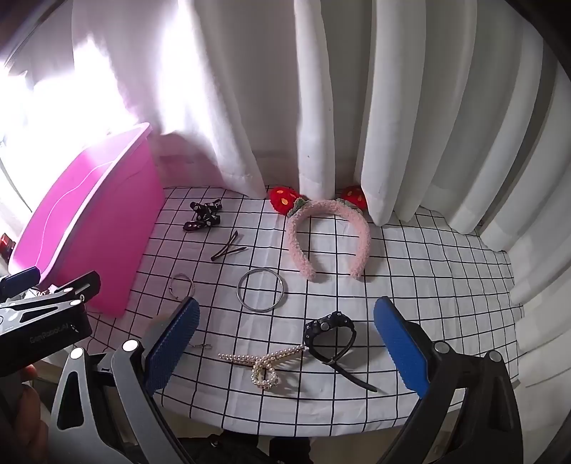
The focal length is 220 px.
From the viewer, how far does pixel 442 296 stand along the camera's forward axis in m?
0.31

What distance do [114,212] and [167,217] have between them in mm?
161

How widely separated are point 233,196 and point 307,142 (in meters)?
0.21

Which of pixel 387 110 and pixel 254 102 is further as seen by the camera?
pixel 254 102

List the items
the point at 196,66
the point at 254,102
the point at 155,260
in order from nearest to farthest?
1. the point at 196,66
2. the point at 254,102
3. the point at 155,260

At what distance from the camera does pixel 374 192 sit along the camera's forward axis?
0.34 metres

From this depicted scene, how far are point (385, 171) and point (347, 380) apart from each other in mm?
308

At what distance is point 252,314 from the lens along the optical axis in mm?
306

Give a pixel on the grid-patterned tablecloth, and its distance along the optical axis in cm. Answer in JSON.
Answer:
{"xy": [428, 278], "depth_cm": 33.2}

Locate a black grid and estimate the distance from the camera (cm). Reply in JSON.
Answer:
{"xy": [410, 285], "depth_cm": 32.6}

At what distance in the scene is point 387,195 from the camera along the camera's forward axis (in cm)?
33.7

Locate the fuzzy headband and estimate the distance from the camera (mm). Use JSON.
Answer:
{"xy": [328, 207], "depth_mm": 401}

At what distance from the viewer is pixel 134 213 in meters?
0.32

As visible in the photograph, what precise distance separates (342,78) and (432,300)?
0.40 meters

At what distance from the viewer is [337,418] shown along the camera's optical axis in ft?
0.70

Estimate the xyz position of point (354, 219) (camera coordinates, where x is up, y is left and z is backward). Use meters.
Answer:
(0.042, -0.125, -0.387)

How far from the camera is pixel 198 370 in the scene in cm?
25.2

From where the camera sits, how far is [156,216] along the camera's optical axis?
0.41 meters

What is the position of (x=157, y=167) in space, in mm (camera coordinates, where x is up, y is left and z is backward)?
(182, 310, -439)

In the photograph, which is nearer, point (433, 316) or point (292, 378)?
point (292, 378)
